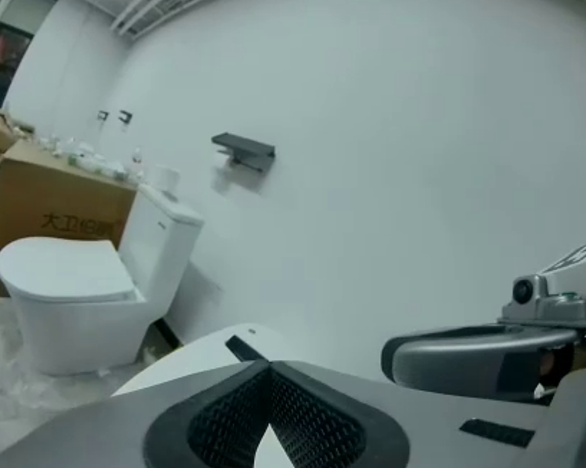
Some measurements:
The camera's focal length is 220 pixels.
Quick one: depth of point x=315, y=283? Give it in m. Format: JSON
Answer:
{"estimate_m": 0.679}
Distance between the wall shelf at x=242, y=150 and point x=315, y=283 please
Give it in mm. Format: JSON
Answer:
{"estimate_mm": 551}
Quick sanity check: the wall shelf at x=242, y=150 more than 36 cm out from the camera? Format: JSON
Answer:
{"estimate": true}
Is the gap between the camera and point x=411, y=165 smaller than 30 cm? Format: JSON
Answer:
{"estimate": false}
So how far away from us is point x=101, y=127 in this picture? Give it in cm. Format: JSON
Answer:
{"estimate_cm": 212.0}
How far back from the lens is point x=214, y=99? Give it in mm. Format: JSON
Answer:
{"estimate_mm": 1058}
